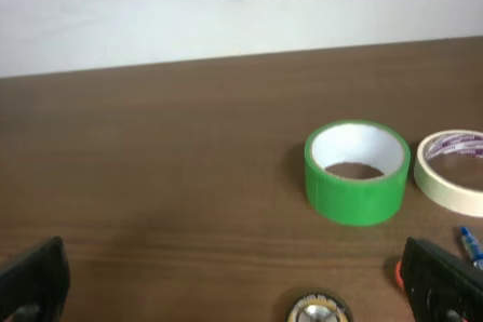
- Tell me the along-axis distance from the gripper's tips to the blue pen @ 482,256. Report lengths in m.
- 0.123 m
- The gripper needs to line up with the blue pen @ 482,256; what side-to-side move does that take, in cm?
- 18.0 cm to the right
